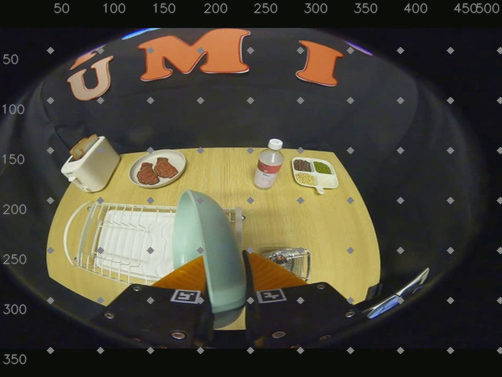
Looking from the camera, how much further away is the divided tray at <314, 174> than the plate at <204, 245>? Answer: ~44 cm
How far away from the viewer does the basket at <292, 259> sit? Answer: ~36 cm
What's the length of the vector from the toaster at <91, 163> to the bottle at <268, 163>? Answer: ~53 cm
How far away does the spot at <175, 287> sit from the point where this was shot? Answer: ~8 cm
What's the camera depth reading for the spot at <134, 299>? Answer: ~5 cm
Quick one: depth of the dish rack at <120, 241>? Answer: ~34 cm
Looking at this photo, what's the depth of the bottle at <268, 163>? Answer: ~40 cm
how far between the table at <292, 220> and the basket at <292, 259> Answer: ~13 cm
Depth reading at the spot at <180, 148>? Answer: ~62 cm
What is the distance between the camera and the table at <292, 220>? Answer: ~45 cm
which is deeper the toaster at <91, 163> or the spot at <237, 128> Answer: the spot at <237, 128>
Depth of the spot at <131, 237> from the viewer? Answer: ~35 cm
